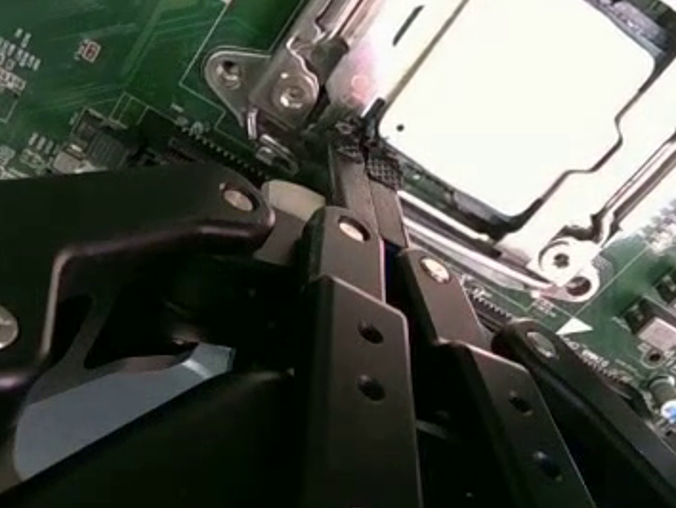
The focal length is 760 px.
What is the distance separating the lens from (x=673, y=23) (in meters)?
0.144

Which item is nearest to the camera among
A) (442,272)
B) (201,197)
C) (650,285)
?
(201,197)

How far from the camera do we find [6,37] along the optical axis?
14.3 centimetres

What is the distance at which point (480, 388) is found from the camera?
9.5cm

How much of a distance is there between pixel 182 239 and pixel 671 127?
104 mm

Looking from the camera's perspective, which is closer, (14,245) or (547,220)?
(14,245)

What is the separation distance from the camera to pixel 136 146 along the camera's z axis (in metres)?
0.144

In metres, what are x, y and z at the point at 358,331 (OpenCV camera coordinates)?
(0.002, 0.009, 0.093)

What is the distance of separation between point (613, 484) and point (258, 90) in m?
0.091

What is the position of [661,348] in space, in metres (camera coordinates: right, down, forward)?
(0.076, 0.022, 0.182)

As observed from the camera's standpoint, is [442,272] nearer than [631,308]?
Yes

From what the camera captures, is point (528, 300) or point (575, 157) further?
point (528, 300)

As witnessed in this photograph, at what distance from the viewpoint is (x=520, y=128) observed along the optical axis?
0.490ft

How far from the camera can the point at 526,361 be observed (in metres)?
0.117

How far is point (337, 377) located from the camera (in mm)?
83

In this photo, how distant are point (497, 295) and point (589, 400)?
0.230 ft

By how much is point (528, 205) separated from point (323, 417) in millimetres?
96

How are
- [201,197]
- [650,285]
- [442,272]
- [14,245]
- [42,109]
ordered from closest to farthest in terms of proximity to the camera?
[14,245] < [201,197] < [442,272] < [42,109] < [650,285]

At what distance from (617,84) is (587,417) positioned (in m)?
0.069

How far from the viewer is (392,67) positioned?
0.142 m

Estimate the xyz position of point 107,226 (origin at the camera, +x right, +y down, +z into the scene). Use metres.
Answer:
(-0.028, -0.003, 0.091)

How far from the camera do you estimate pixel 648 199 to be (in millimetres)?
162

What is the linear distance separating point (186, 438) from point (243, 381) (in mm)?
13
